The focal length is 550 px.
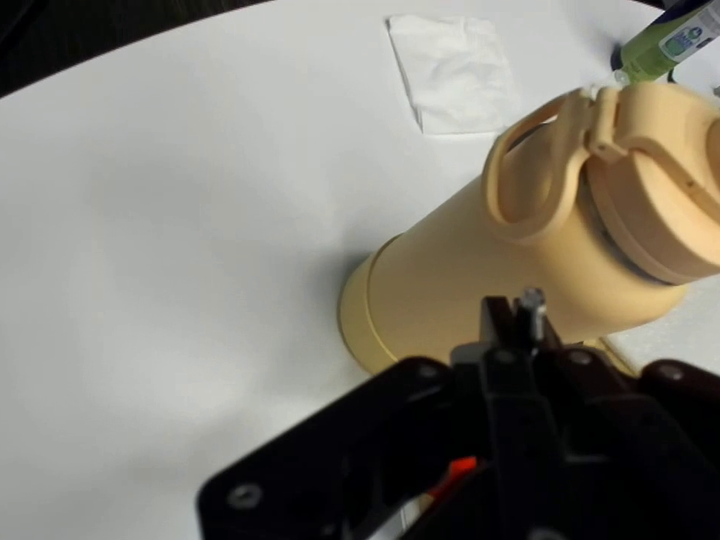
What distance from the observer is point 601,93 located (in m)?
0.174

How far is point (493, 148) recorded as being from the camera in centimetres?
21.3

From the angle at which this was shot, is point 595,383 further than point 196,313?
No

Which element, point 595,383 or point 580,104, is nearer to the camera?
point 595,383

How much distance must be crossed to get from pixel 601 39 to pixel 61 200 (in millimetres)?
533

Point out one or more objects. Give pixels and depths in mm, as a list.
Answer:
- spoon (533, 304): 153 mm

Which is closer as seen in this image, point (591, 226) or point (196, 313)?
point (591, 226)

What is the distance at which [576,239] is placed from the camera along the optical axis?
18.4cm

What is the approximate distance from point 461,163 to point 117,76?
0.818 feet

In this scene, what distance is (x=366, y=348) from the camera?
0.331 m

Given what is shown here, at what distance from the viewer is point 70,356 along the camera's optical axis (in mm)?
298

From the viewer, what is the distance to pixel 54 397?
290 mm

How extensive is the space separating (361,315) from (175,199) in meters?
0.133

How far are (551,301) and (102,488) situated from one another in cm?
23.7

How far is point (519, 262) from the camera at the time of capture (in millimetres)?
201

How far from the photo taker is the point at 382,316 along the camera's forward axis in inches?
12.05

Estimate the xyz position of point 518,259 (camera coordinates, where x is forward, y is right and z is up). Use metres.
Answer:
(0.200, 0.059, 0.004)

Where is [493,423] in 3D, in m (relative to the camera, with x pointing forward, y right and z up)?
(0.095, 0.023, -0.027)
